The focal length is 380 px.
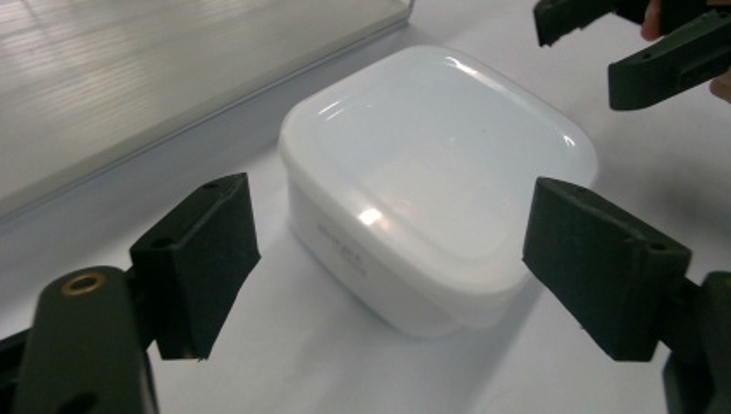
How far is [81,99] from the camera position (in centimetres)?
20.4

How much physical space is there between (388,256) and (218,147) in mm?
139

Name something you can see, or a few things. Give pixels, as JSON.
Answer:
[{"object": "container", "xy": [437, 173]}, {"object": "side wall", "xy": [338, 244]}]

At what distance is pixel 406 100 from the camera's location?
0.565 ft

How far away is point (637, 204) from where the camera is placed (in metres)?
0.252

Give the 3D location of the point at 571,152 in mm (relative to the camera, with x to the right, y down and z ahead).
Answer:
(94, -25, 169)

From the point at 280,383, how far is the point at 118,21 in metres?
0.257

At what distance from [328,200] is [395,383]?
0.084 m

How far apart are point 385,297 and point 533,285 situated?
0.087m

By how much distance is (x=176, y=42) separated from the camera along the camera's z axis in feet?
0.805

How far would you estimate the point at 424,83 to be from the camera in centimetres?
18.0

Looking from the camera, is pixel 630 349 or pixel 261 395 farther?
pixel 261 395

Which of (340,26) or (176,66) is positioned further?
(340,26)

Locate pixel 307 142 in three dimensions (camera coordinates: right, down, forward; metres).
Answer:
(-0.023, -0.026, 0.152)

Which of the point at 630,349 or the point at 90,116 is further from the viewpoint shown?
the point at 90,116

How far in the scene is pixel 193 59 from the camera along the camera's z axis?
237 millimetres

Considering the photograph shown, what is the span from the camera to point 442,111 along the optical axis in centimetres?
17.2

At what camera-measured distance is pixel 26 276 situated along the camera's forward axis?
0.160m
